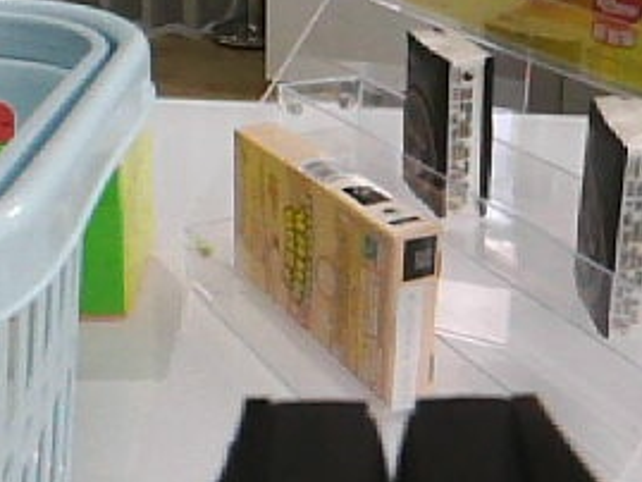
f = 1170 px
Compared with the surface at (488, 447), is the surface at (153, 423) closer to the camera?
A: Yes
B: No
B
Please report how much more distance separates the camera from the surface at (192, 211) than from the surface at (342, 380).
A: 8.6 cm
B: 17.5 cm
B
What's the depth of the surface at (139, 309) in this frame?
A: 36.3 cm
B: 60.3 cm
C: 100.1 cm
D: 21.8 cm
B
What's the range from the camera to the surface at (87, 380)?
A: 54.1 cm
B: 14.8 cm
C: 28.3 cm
A
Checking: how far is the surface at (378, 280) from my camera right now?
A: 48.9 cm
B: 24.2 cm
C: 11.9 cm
A
